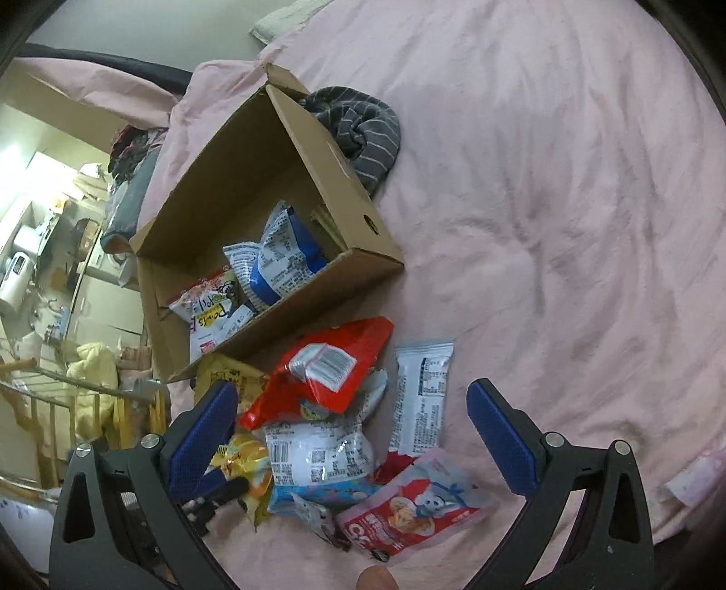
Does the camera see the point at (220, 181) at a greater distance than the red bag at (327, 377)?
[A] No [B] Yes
B
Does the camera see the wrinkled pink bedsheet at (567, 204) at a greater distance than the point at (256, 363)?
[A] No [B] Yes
A
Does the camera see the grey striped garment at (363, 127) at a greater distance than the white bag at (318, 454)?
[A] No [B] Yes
B
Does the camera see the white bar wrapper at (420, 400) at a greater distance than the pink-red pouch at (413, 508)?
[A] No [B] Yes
B
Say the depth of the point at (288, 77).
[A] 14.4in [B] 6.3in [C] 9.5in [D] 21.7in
C
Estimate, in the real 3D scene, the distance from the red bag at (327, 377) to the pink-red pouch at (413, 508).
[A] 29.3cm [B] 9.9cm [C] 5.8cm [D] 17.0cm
B
